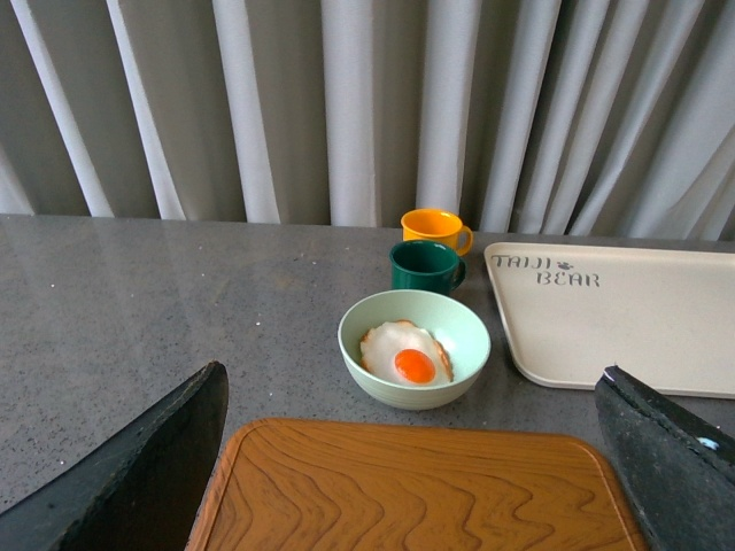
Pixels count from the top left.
Is it more than 1 m from the camera to the surface at (48, 80)? True or false? -> False.
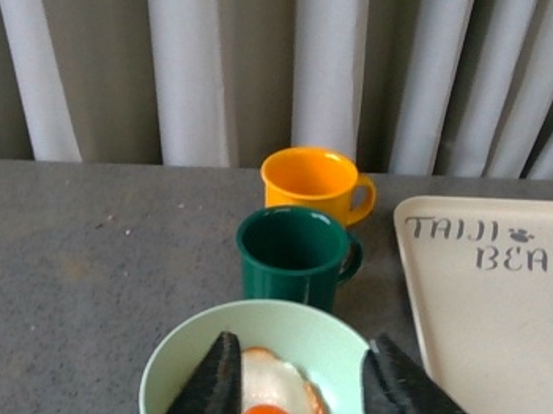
Is it more than 0.7 m from the camera to the surface at (216, 265)? True or false? -> False.
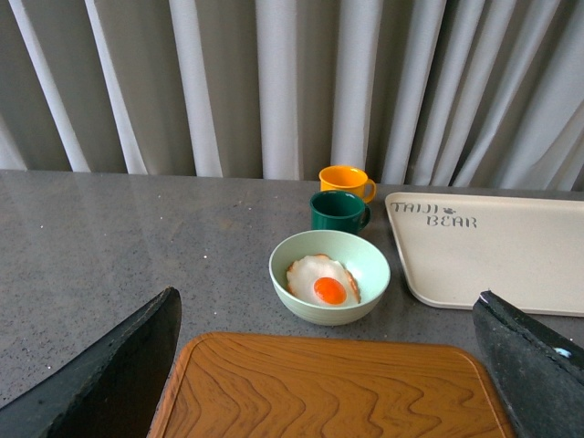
Is it more than 0.2 m from the camera to the surface at (502, 347)? True or false? -> False.
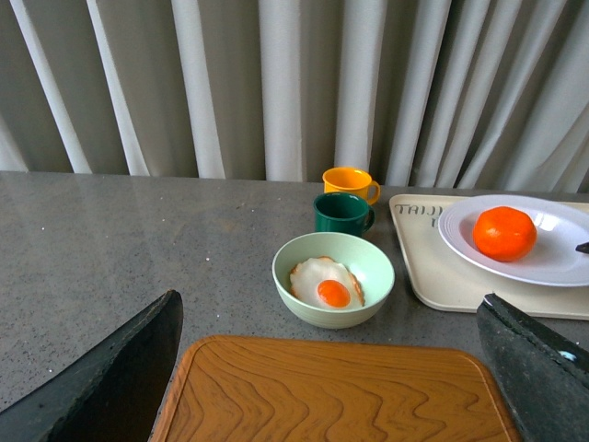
Is it more than 0.2 m from the camera to the surface at (220, 360)? True or false? -> True.
